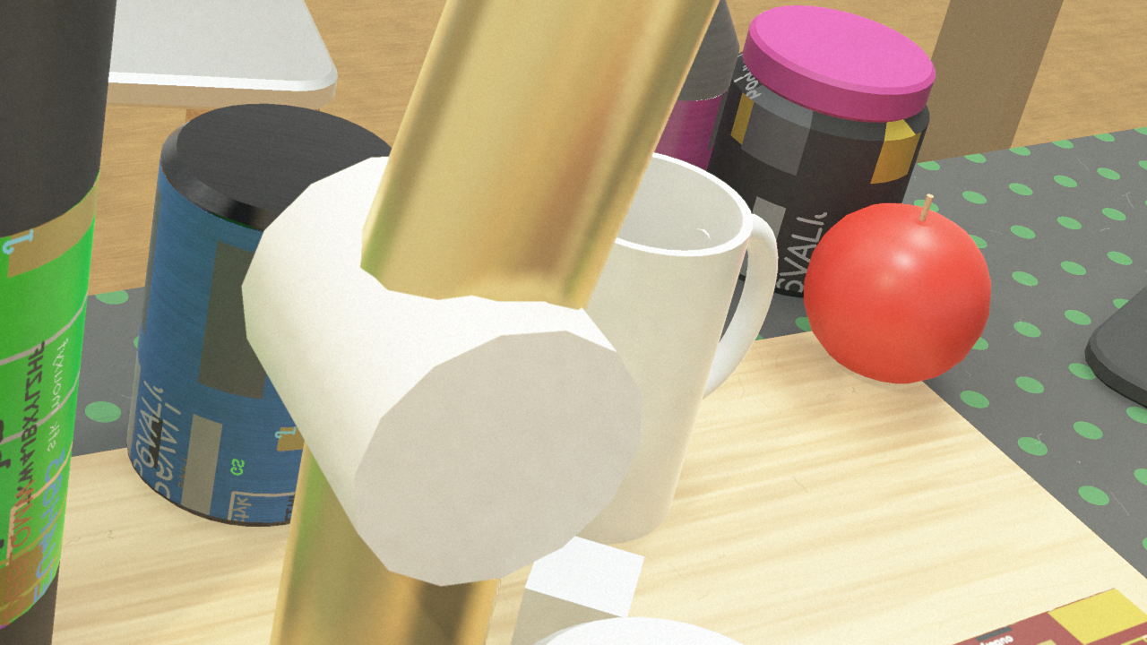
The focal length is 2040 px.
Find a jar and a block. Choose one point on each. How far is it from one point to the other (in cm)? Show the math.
Jar: at (820, 125), depth ≈ 77.1 cm
Block: at (576, 589), depth ≈ 57.9 cm
Difference in the image plane ≈ 17.6 cm
Depth difference = 77.1 - 57.9 = 19.2 cm
Total distance = √(difference in the image plane² + depth difference²) = √(17.6² + 19.2²) = 26.0 cm
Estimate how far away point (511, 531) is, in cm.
42.9
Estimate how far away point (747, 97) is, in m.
0.784
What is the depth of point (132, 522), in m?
0.610
